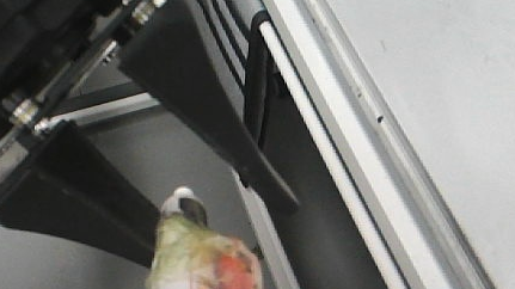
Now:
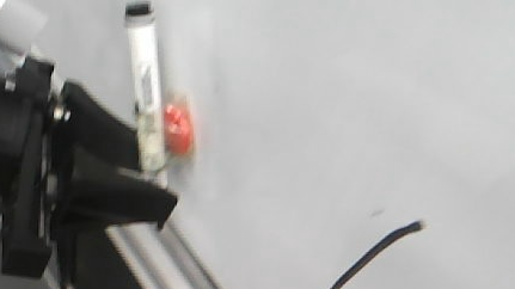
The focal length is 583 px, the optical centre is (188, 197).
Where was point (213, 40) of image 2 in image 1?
out of view
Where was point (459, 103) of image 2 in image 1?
out of view
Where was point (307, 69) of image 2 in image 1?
out of view
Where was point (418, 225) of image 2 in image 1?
out of view
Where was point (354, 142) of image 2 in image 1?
out of view
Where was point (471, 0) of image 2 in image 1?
out of view
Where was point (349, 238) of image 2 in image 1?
out of view
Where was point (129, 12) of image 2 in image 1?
out of view
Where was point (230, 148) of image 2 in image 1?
out of view
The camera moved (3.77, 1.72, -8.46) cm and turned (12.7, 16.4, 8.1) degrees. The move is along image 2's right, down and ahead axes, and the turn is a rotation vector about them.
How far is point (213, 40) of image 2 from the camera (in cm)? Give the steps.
In image 1: out of view, so can't triangulate
Depth by eye ≈ 27.6 cm
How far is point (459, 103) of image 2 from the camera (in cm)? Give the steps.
In image 1: out of view, so can't triangulate
Depth by eye ≈ 17.7 cm
